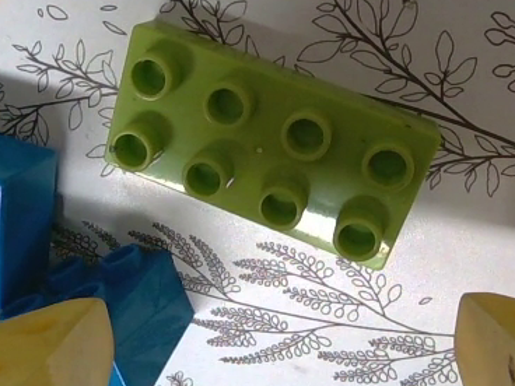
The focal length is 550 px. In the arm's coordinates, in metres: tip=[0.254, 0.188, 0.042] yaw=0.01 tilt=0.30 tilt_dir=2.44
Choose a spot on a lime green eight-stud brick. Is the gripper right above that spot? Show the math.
Lime green eight-stud brick: at (270, 141)
Spot straight below the gripper: (312, 241)
Gap right in the image ≈ -0.006 m
Gap up in the image ≈ 0.026 m
Image right, in the arm's axes = (cos(yaw), sin(yaw)) = (cos(0.01), sin(0.01)) = (1.000, 0.010)
Image up, in the arm's axes = (-sin(yaw), cos(yaw)) = (-0.010, 1.000)
Move = gap right · image right + gap up · image up = -0.006 · (1.000, 0.010) + 0.026 · (-0.010, 1.000) = (-0.006, 0.026) m
Target = tip + move = (0.254, 0.188) + (-0.006, 0.026) = (0.248, 0.214) m
Length of the move = √((-0.006)² + 0.026²) = 0.027 m
Lined up (within 0.02 m)? 0.027 ≥ 0.02, so no
